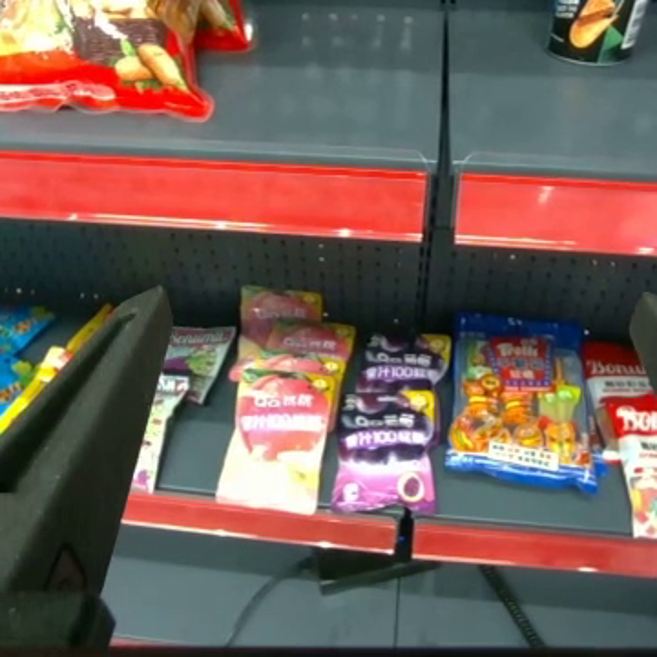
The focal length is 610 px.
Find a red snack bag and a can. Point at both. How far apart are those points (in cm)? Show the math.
Red snack bag: at (95, 55), depth ~ 39.2 cm
Can: at (586, 44), depth ~ 44.6 cm
Gap across the image ~ 34.3 cm
Depth gap = 44.6 - 39.2 = 5.4 cm
Straight-line distance = sqrt(gap across the image**2 + depth gap**2) = sqrt(34.3**2 + 5.4**2) = 34.7 cm
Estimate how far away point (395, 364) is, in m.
0.754
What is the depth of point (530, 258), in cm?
72.8
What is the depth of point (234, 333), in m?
0.803
